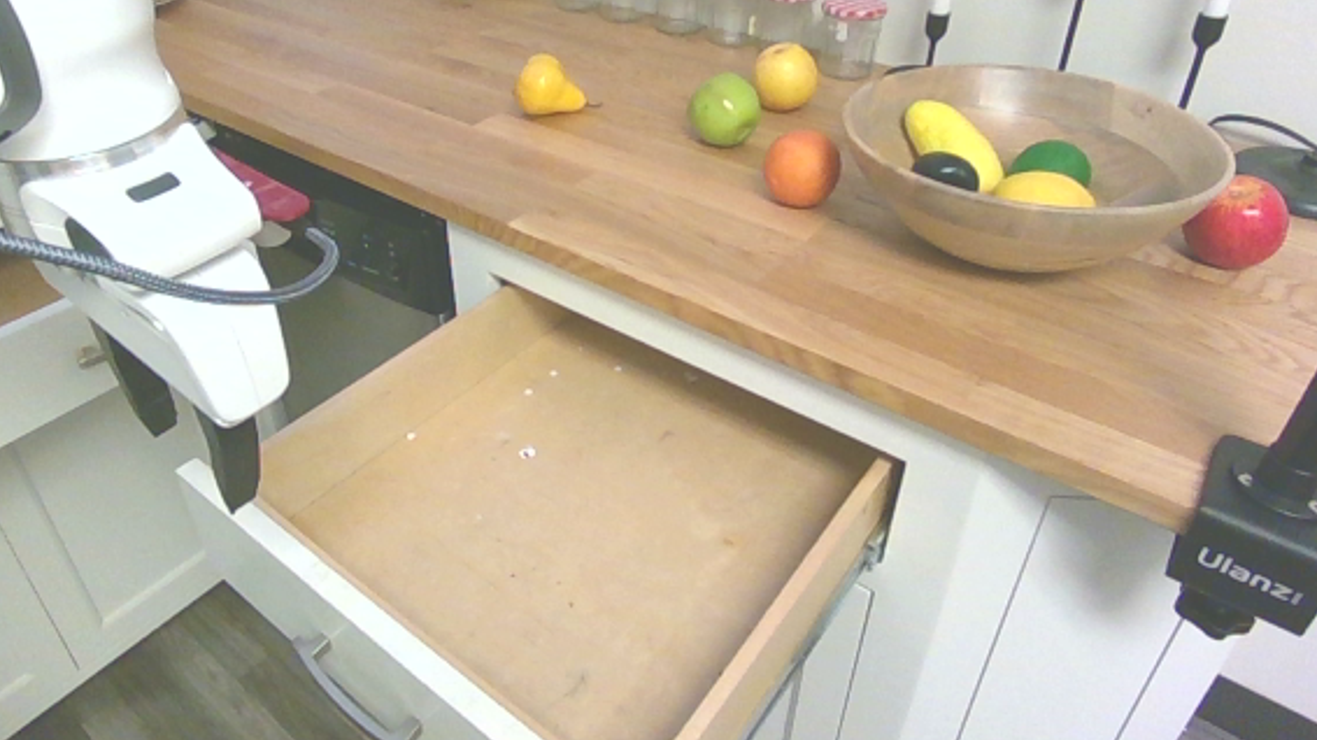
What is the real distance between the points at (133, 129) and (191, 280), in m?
0.070
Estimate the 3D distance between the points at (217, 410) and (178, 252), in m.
0.077
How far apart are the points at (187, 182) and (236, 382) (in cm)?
9.1
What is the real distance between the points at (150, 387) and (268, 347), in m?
0.166
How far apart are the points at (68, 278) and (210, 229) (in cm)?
15.8
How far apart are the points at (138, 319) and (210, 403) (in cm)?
6.4
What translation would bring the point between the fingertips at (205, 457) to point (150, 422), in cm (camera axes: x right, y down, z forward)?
-3.7, -1.9, 0.9
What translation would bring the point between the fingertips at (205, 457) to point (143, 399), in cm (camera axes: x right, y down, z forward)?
-3.7, -3.4, 0.0
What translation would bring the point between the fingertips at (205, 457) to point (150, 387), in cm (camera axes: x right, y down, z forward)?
-3.3, -4.1, 0.1
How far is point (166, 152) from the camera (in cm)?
40.1
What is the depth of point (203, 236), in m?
0.380
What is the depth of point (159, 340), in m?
0.419
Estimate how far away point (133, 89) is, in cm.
38.4
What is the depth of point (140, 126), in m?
0.388
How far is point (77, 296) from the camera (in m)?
0.488
